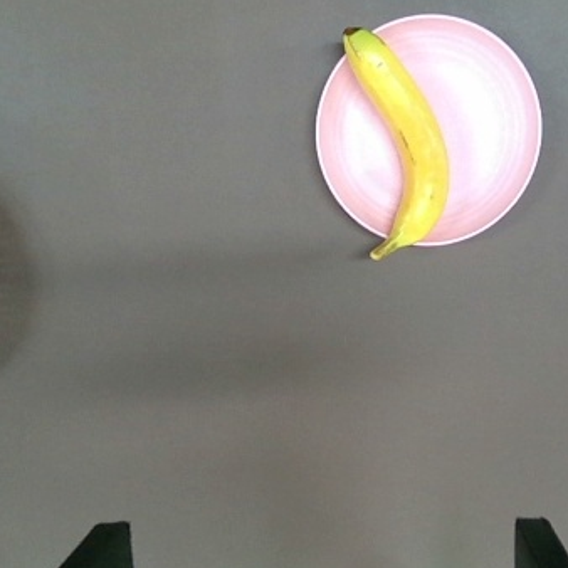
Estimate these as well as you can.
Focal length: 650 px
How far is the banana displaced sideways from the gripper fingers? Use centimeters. Right by 4.7 cm
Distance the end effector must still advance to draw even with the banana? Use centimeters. 40.0 cm
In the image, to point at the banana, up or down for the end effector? Up
